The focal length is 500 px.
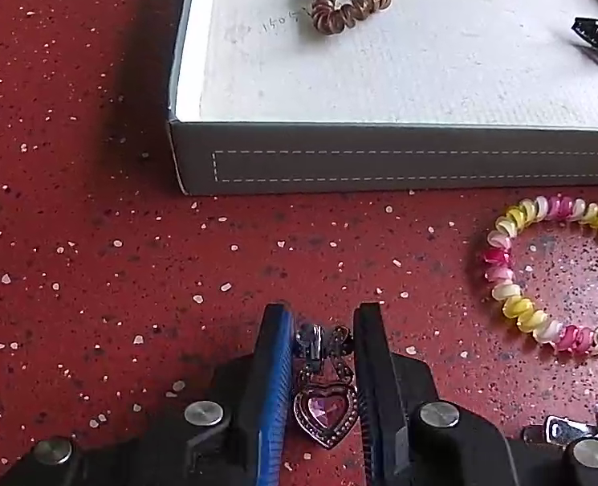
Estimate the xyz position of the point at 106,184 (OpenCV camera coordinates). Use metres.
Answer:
(-0.071, -0.020, 0.171)

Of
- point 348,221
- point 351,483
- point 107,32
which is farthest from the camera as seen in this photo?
point 107,32

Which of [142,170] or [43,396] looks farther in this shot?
[142,170]

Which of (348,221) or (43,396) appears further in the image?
(348,221)

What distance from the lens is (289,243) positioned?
0.162 m

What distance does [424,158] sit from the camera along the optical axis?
0.515 feet

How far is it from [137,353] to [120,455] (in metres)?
0.068

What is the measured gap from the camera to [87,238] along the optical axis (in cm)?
15.8

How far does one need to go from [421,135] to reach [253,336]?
79 millimetres

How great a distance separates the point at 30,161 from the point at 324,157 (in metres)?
0.118

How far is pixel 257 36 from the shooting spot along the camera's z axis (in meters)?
0.213

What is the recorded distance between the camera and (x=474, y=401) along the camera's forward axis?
136mm

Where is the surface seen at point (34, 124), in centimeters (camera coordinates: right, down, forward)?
(-11.4, -4.7, 18.6)

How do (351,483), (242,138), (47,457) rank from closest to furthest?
(47,457) < (351,483) < (242,138)

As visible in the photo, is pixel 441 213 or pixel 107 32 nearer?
pixel 441 213

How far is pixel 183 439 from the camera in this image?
0.073 metres

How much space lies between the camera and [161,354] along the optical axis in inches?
5.51

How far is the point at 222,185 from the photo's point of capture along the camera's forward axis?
162mm

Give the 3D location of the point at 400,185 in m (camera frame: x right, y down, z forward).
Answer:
(0.035, -0.020, 0.170)

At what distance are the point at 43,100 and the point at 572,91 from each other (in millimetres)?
251

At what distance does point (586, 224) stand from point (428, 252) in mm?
70

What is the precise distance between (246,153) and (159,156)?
0.048 metres

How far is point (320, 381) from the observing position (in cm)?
12.4
